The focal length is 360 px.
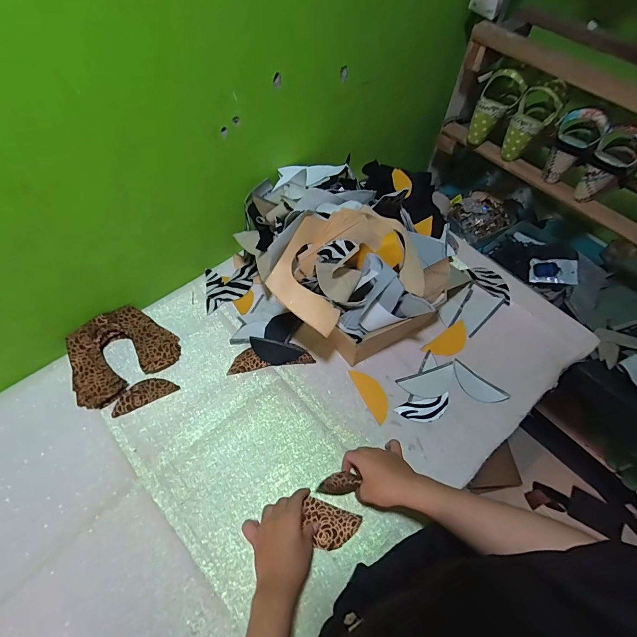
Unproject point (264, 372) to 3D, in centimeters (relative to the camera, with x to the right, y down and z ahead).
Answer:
(-9.6, 9.6, 64.6)

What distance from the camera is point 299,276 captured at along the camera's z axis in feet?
1.851

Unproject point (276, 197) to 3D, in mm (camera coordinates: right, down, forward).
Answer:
(-68, -195, 584)

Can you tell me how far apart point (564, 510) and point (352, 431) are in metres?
1.072

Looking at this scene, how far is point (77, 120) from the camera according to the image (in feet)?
1.494

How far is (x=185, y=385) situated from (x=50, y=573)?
29.6 centimetres

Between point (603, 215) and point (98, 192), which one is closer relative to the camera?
point (98, 192)

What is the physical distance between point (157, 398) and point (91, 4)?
0.528 m

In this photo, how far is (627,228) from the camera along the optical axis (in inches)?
26.47

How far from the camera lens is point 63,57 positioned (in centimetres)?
41.9

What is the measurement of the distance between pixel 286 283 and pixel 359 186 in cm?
27.8

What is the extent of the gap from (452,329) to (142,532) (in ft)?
2.016

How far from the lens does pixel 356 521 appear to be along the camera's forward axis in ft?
1.733

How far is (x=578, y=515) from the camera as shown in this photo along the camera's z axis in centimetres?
118.9

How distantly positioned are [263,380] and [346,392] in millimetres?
147

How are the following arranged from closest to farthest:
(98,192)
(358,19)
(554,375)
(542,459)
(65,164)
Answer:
(65,164) < (98,192) < (358,19) < (554,375) < (542,459)

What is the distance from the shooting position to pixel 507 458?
1228 mm

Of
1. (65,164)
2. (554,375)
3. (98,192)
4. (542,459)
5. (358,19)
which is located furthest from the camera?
(542,459)

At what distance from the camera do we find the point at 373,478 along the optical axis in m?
0.482

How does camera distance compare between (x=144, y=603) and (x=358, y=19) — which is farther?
(x=358, y=19)

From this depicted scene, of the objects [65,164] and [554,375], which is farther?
[554,375]

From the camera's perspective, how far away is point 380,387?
2.103 ft

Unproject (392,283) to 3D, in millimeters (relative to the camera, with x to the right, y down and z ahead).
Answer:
(111, -52, 547)
